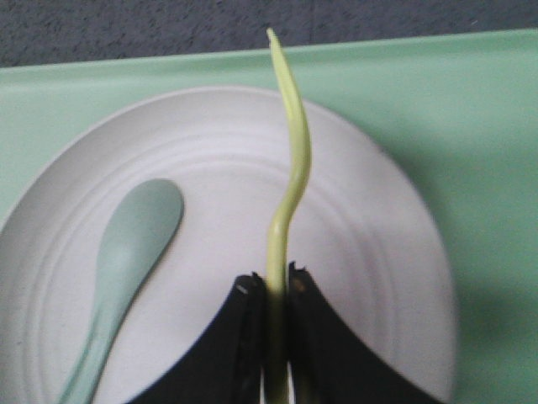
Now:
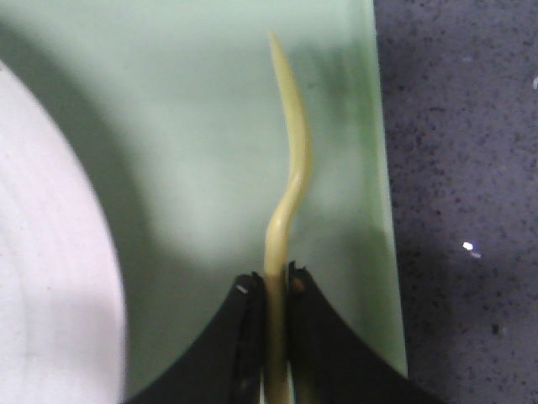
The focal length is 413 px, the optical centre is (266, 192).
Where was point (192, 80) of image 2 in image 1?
[469, 154]
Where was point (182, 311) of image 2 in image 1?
[471, 319]
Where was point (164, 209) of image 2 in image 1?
[453, 242]
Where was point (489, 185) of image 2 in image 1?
out of view
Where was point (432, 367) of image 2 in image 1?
out of view
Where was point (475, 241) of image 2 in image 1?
out of view
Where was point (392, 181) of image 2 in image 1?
out of view
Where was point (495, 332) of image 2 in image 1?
out of view
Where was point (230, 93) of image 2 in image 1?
[499, 163]
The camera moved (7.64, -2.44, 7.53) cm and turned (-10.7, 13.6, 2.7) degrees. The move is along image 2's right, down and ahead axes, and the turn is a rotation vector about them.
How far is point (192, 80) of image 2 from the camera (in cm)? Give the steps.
In image 1: (469, 154)
Lens distortion: small
Corrected for the turn = (469, 154) rotated by (10.7, -13.6, -2.7) degrees = (359, 73)
Disparity in x = 359 - 192 = 167 px
Pixels from centre = 359 - 266 = 93 px
Depth = (focal length · move right - pixels from centre · move ahead) / disparity = (413 · 7.64 - 93 · 7.53) / 167 = (3155.32 - 700.29) / 167 = 2455.03 / 167 = 14.7 cm
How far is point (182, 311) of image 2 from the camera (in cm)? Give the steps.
In image 1: (471, 319)
Lens distortion: small
Corrected for the turn = (471, 319) rotated by (10.7, -13.6, -2.7) degrees = (358, 225)
Disparity in x = 358 - 182 = 176 px
Pixels from centre = 358 - 266 = 92 px
Depth = (focal length · move right - pixels from centre · move ahead) / disparity = (413 · 7.64 - 92 · 7.53) / 176 = (3155.32 - 692.76) / 176 = 2462.56 / 176 = 14.0 cm
